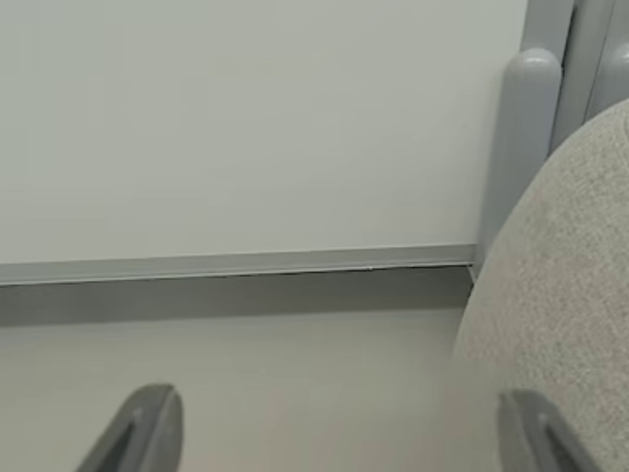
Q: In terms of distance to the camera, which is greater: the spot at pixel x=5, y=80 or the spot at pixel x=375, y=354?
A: spot at pixel x=375, y=354
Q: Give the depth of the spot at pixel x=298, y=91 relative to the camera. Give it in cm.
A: 56.9
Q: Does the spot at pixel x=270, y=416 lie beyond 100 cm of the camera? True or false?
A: false
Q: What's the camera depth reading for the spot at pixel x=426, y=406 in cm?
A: 60.2
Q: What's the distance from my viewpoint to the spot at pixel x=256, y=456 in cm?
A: 56.1
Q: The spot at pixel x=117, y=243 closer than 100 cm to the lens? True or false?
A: true
